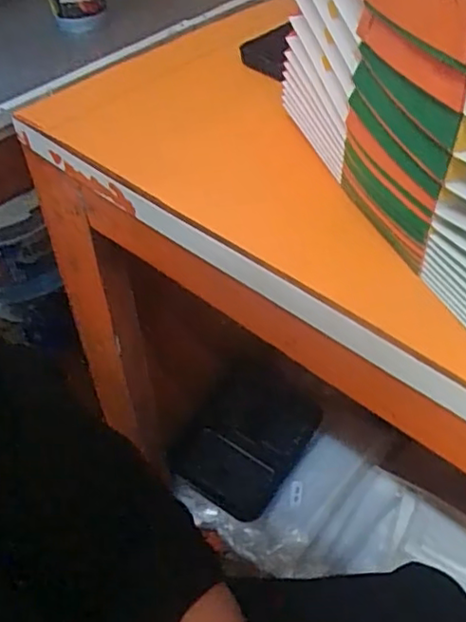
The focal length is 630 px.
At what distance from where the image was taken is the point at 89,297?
2.164 ft

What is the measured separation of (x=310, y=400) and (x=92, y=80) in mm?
584

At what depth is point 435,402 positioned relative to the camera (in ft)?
1.20

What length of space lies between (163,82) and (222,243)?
27.3 cm

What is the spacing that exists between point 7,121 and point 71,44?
0.530ft

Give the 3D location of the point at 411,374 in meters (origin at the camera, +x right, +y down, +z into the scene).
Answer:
(0.107, 0.038, 0.372)

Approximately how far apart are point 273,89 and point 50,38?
10.10 inches

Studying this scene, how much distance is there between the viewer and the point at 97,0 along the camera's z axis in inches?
24.98

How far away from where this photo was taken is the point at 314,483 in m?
0.93

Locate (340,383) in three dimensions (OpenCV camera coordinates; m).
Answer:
(0.074, 0.050, 0.433)

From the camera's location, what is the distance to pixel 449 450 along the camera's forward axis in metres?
0.39

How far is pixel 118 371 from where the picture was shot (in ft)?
2.30

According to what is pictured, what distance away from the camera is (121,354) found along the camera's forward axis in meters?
0.69

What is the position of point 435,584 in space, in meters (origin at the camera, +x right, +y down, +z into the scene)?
(0.162, 0.219, 0.496)

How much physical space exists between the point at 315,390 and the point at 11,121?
0.62 metres

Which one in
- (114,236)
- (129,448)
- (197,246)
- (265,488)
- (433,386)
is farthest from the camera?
(265,488)

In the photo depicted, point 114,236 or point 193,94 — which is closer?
point 114,236

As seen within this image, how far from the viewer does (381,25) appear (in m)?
0.35

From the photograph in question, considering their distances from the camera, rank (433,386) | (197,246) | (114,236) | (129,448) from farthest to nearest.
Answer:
(129,448)
(114,236)
(197,246)
(433,386)

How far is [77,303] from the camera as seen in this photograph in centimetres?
67.4

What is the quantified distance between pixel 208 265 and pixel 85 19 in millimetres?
350

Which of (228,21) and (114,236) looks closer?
(114,236)

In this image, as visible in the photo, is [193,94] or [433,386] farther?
[193,94]
